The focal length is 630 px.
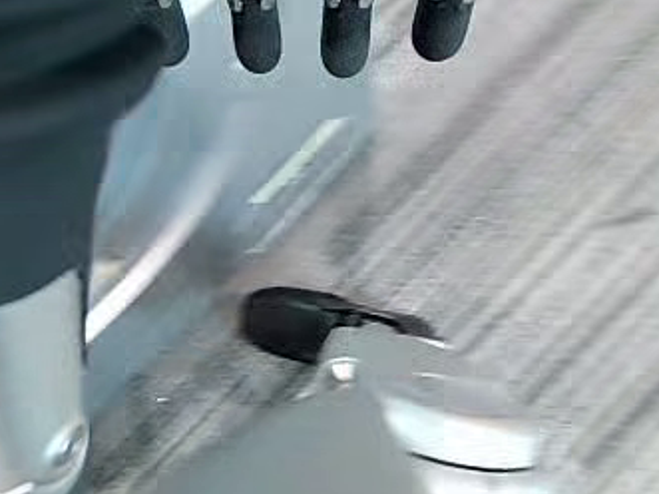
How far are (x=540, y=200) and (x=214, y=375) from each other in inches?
13.30

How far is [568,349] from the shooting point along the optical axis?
57.4 cm

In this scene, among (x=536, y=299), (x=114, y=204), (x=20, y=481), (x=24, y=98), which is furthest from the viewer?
(x=536, y=299)

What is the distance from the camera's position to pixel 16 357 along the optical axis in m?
0.07

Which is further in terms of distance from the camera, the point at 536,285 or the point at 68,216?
the point at 536,285

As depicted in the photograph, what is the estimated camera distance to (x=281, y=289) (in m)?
0.57

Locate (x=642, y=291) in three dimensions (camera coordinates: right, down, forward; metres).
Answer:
(0.272, 0.038, 0.578)

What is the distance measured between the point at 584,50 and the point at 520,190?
147mm

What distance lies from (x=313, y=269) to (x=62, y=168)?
20.76 inches

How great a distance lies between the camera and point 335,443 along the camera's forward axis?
22.3cm

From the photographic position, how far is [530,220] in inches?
23.03

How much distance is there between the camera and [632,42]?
0.60 meters

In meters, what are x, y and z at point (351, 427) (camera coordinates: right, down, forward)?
(0.008, 0.067, 0.241)

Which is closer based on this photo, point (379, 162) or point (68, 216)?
point (68, 216)

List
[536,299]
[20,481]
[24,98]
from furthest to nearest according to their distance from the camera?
[536,299] > [20,481] > [24,98]

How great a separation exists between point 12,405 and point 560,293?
557mm

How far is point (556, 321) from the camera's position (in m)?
0.58

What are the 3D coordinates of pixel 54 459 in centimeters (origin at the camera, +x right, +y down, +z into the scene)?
(-4.3, 3.3, 9.8)

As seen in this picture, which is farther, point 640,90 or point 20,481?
point 640,90

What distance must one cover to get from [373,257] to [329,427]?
0.35 m

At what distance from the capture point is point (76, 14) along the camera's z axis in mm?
50

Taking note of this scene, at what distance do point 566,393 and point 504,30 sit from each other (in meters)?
0.34

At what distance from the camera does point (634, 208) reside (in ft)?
1.92
